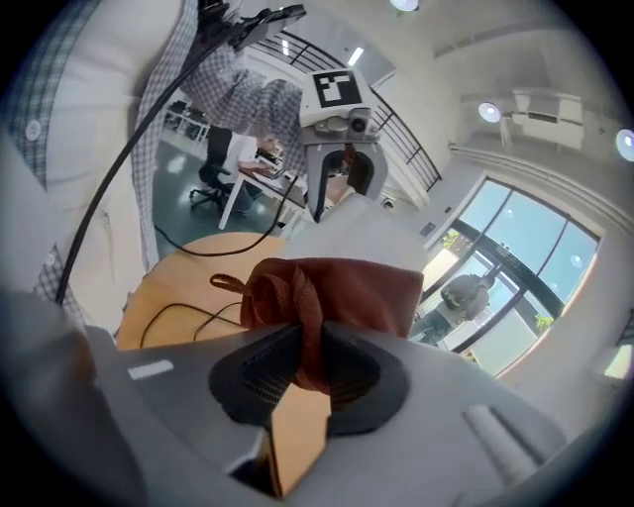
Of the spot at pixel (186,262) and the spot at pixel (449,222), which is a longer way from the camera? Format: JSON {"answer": "spot at pixel (449,222)"}
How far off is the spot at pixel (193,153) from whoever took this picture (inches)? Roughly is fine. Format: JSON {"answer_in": 99}
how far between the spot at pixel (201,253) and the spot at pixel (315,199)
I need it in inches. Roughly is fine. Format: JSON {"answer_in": 17}
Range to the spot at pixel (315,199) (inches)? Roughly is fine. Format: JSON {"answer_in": 6}
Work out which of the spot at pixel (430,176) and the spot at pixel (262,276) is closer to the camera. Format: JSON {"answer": "spot at pixel (262,276)"}
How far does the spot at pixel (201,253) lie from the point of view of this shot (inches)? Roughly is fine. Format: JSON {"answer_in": 15}
